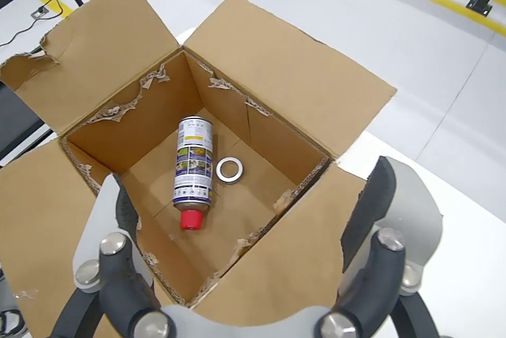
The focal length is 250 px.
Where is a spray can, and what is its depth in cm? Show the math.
Position in the image: (193, 160)
Opposite edges: (189, 229), (198, 116)
Size in pixels = √((198 − 189)² + (229 − 116)²) = 113 px
Physical size ≈ 19.0 cm
Depth = focal length × physical size / size in pixels = 250 × 19.0 / 113 = 42.0 cm
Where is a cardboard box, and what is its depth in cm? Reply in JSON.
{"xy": [269, 129], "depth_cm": 38.4}
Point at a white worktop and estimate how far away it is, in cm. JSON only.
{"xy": [476, 270], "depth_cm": 37.2}
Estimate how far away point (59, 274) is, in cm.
25.6
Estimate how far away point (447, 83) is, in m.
1.25
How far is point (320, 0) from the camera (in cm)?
157.4
